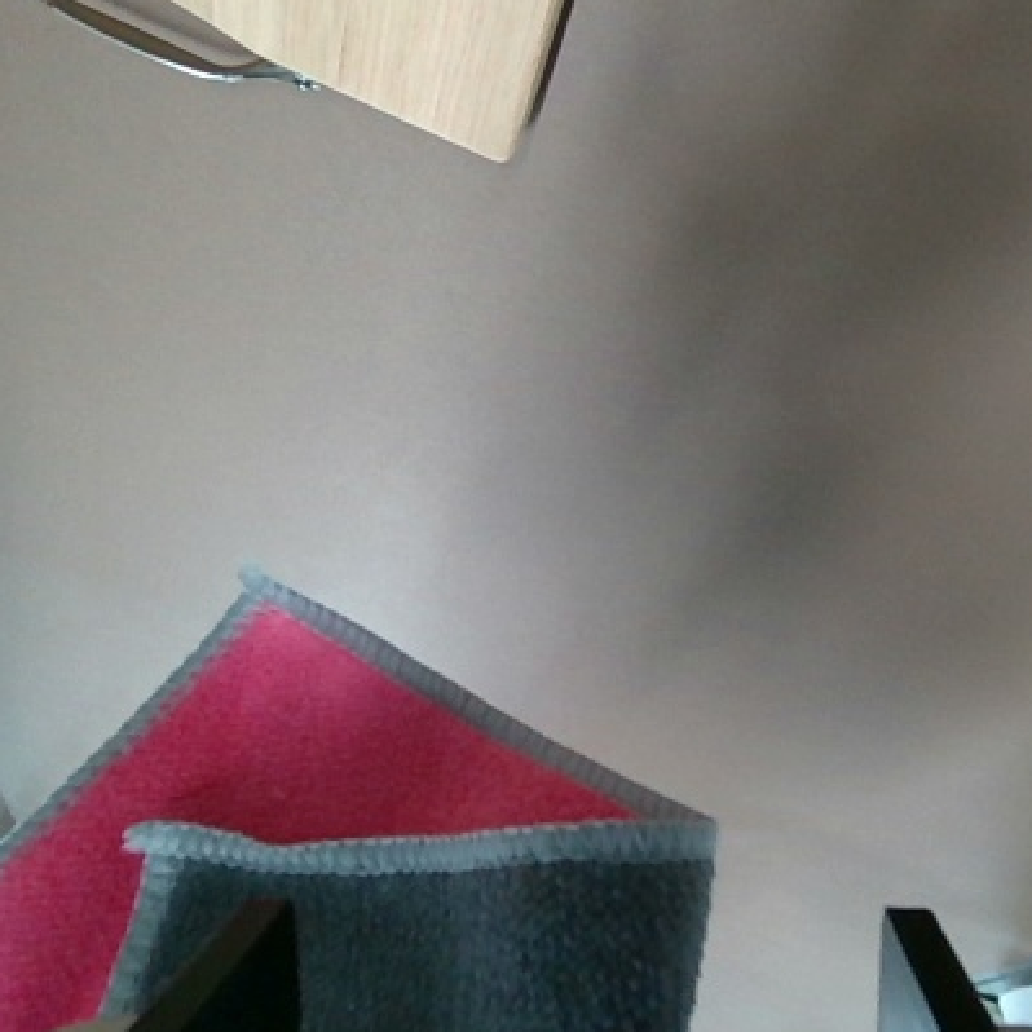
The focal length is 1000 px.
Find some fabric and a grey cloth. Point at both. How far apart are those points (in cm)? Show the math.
Fabric: pixel (469, 867), depth ≈ 16.0 cm
Grey cloth: pixel (497, 984), depth ≈ 15.2 cm
Gap in the image plane ≈ 1.7 cm
Depth gap = 16.0 - 15.2 = 0.8 cm
Total distance = √(gap in the image plane² + depth gap²) = √(1.7² + 0.8²) = 1.9 cm
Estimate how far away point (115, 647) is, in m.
0.67
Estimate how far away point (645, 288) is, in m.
0.35
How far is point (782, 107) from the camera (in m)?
0.29
